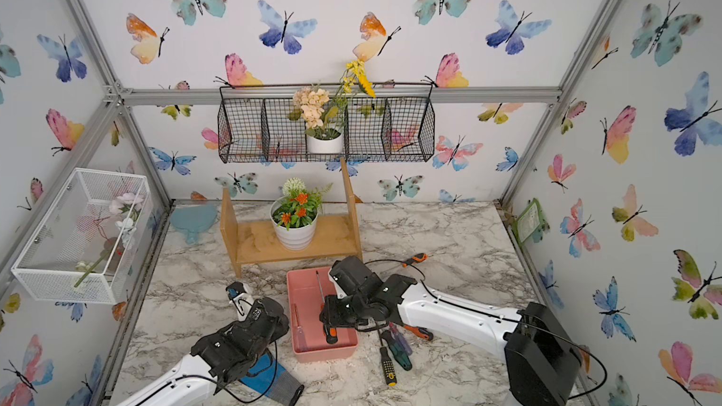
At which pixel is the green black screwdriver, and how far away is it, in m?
(398, 353), 0.870 m
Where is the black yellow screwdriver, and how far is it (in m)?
(390, 371), 0.847 m
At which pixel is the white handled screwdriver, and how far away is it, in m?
(300, 343), 0.906 m
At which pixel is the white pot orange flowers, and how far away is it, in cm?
(294, 215), 90.1 cm
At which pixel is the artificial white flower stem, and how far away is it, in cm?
(126, 203), 76.9 cm
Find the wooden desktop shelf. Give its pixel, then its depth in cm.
(336, 236), 104.9 cm
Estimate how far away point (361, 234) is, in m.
1.155
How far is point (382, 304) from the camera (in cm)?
61.7
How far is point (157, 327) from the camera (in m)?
0.946
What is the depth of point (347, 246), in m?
1.022
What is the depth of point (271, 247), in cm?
102.5
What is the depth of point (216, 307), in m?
0.983
